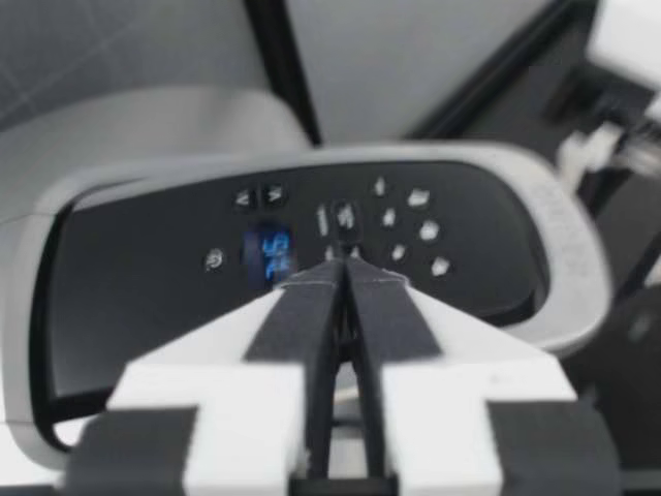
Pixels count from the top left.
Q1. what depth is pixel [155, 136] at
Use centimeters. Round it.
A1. 29 centimeters

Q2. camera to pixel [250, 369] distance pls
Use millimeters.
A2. 67 millimeters

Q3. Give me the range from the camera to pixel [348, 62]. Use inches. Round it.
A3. 20 inches

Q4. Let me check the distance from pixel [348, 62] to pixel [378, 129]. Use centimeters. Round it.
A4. 10 centimeters

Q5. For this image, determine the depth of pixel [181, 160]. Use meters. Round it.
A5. 0.27 meters

